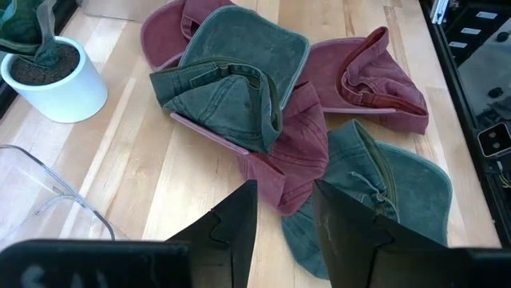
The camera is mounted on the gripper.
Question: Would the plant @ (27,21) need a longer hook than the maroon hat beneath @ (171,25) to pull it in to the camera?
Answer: no

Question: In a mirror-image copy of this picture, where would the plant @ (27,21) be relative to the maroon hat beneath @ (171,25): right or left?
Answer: right

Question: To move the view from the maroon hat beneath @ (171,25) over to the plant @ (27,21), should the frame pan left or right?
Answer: left

